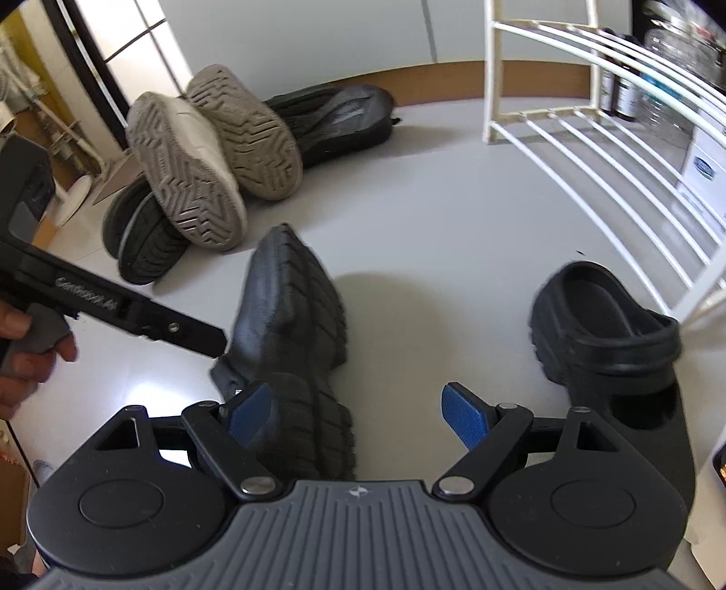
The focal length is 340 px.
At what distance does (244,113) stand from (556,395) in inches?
22.18

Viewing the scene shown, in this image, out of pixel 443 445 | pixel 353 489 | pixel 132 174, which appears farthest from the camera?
pixel 132 174

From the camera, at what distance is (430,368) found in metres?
0.30

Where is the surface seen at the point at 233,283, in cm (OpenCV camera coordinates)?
(-17.0, -3.1, 43.0)

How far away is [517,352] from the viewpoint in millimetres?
286

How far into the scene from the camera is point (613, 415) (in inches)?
6.42

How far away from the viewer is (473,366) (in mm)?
290

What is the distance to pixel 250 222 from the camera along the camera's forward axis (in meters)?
0.50

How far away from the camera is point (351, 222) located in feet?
1.45

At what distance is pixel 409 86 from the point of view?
0.58 m

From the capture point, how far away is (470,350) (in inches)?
11.83

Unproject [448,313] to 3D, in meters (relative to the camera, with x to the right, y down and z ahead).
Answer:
(0.088, 0.007, 0.328)

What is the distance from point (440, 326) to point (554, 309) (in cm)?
11.4

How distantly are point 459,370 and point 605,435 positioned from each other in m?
0.23

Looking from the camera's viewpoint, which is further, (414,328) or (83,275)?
(414,328)

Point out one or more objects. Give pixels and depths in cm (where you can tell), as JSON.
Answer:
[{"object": "black clog", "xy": [291, 318], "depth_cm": 24.3}, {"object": "white rack", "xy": [590, 136]}]

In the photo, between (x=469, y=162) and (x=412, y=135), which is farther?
(x=412, y=135)

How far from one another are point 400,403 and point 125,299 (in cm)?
23.4
